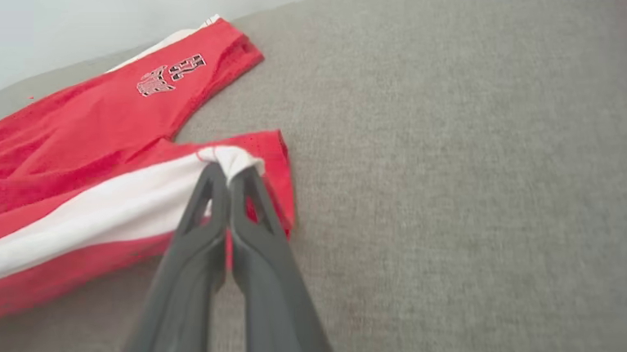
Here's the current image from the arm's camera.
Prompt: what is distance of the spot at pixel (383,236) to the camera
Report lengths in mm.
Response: It's 183 mm away.

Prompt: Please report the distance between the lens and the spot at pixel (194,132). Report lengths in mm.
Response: Its depth is about 278 mm.

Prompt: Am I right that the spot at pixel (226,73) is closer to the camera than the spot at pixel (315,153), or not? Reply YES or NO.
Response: NO.

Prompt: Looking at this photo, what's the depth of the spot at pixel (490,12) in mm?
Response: The depth is 265 mm.

